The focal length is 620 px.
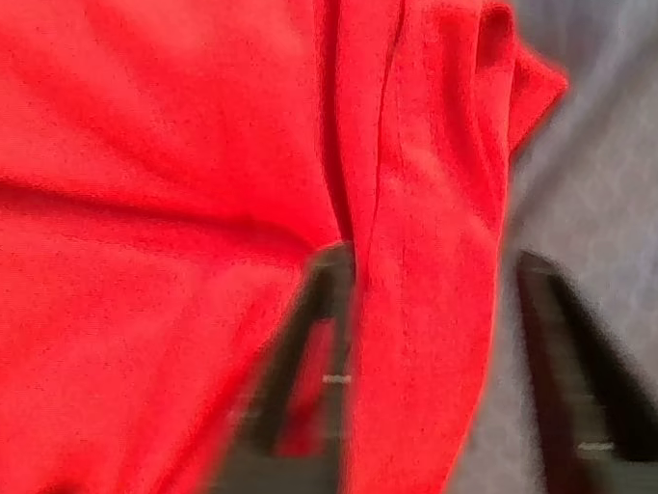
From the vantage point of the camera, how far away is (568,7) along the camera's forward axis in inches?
5.93

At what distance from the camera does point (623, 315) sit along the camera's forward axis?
162mm

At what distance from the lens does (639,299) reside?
0.531 feet

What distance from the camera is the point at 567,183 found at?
158mm

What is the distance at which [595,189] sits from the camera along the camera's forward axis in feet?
0.519

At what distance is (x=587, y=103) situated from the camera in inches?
6.03

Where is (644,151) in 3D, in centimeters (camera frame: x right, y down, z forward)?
(8.2, -2.5, 15.6)

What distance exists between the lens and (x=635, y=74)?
0.153 m

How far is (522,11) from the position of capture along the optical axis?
15.3cm

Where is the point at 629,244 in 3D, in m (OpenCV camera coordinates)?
(0.081, -0.001, 0.160)

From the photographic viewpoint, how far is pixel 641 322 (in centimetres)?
16.2
